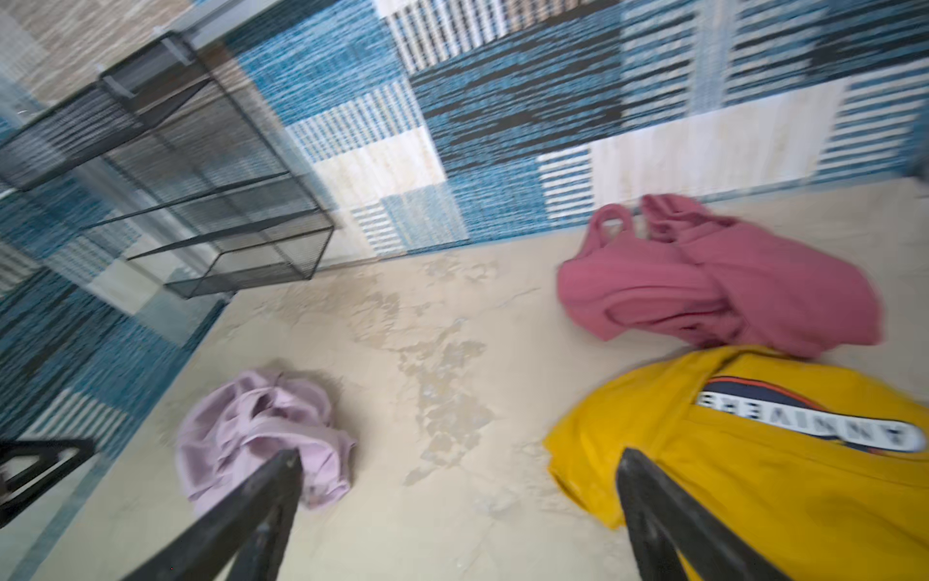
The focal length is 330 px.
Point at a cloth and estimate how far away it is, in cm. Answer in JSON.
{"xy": [282, 402], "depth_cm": 40.3}
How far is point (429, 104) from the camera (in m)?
0.44
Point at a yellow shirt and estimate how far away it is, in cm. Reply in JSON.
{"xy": [788, 442], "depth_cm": 23.8}
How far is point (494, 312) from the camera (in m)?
0.45
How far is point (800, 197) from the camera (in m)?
0.40
